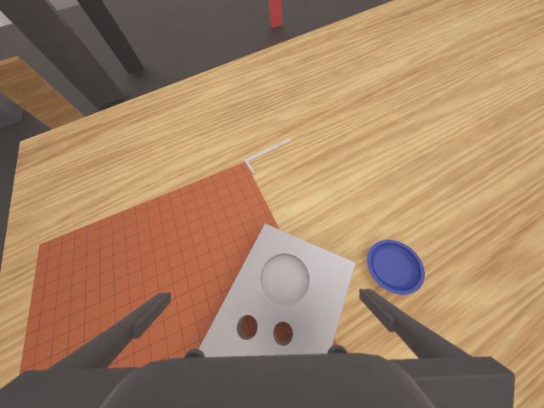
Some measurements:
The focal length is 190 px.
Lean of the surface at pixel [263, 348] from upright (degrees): 90
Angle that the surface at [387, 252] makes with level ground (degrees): 2
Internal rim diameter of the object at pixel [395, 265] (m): 0.052
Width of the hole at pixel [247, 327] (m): 0.020
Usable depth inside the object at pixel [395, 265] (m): 0.007
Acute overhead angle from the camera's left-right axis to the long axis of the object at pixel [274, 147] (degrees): 29
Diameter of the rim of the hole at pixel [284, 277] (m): 0.052
